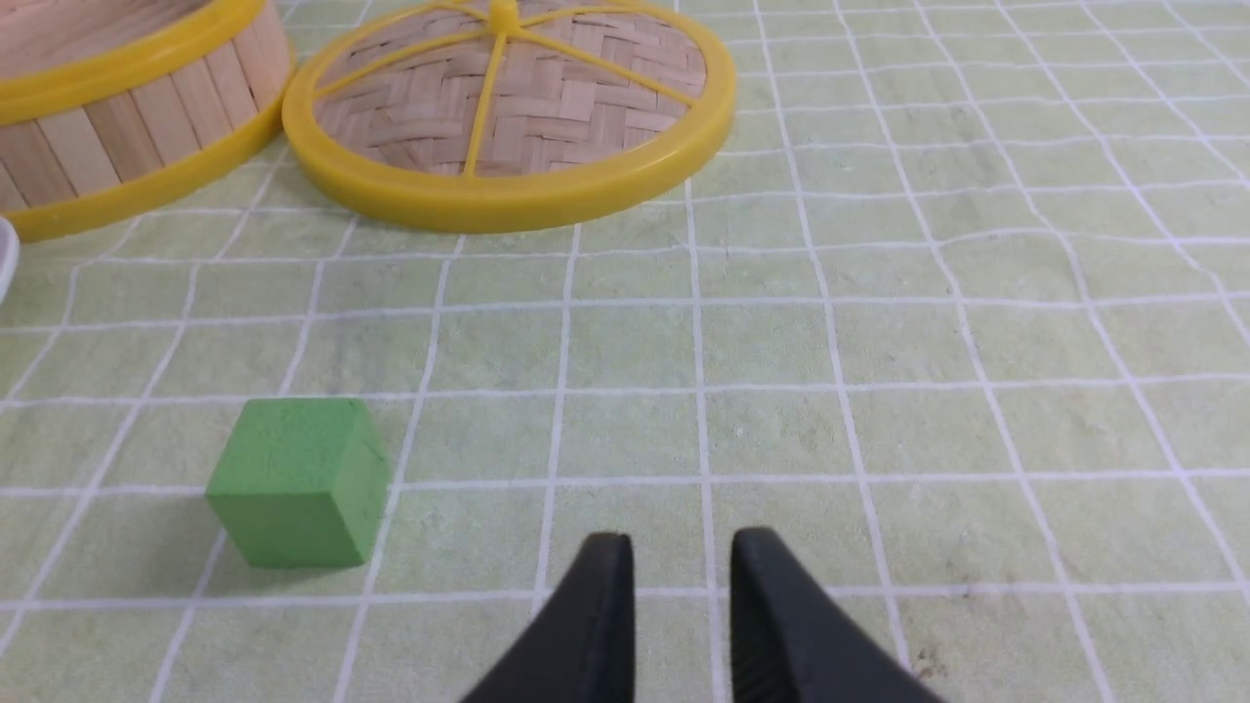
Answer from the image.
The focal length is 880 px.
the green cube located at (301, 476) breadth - 5.1 centimetres.
